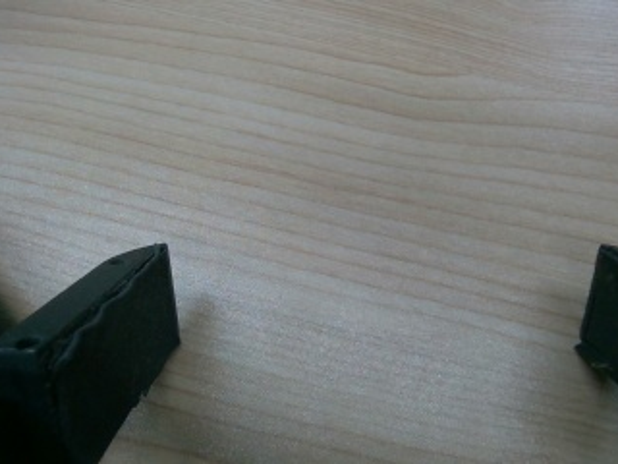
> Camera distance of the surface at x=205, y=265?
0.105 metres.
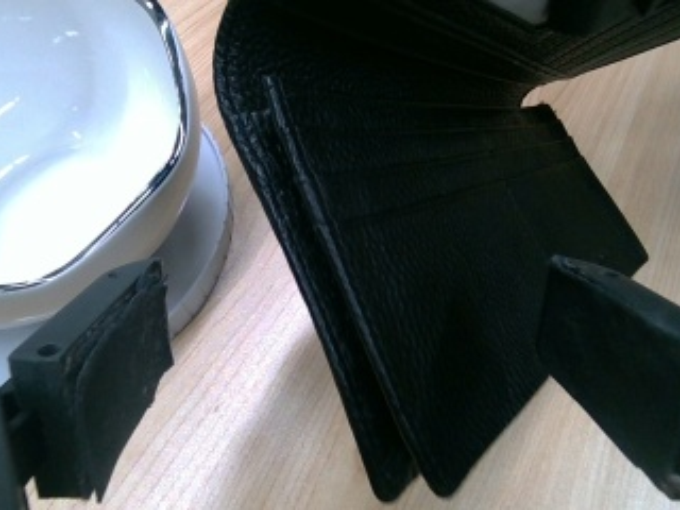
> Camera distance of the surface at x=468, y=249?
0.128 metres.
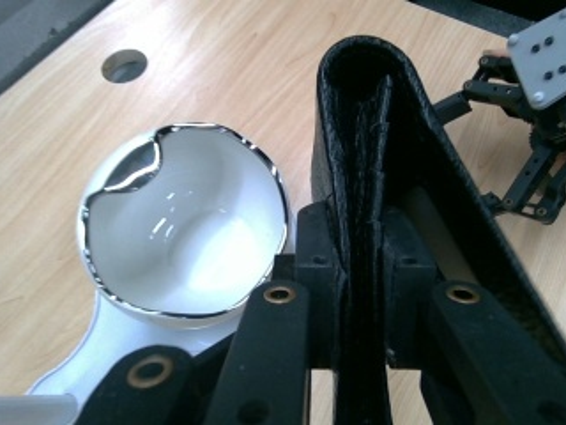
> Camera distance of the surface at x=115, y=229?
0.259 metres.
